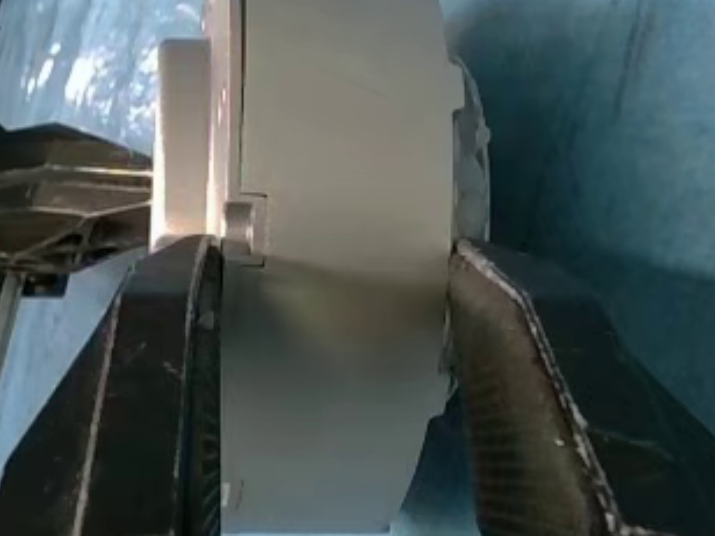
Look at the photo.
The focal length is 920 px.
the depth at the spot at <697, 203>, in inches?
5 inches.
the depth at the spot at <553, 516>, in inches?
3 inches.
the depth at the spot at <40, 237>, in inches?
7 inches.
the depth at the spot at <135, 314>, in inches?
3 inches.
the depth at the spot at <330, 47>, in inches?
4 inches.
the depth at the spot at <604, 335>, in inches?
3 inches.
